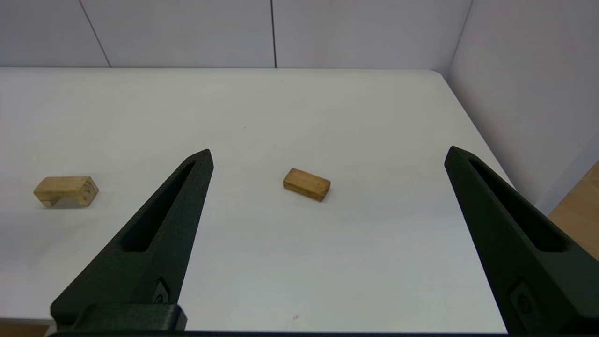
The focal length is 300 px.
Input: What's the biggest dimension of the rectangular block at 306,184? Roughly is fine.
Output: around 7 centimeters
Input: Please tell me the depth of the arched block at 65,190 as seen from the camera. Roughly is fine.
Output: That's 41 centimeters.
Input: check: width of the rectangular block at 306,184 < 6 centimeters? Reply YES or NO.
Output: YES
